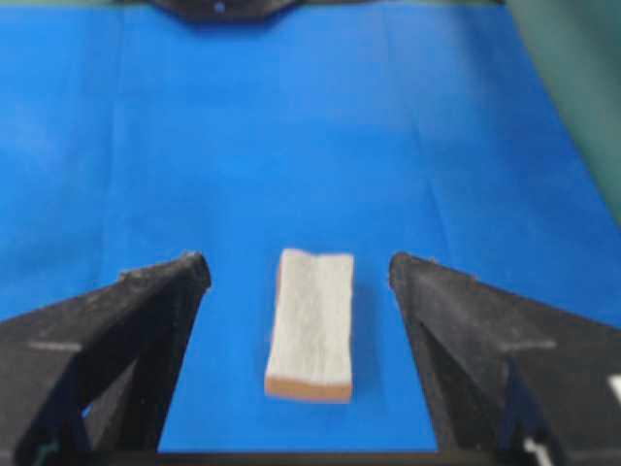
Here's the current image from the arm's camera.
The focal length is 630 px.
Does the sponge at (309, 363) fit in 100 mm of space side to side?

yes

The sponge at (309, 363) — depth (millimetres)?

413

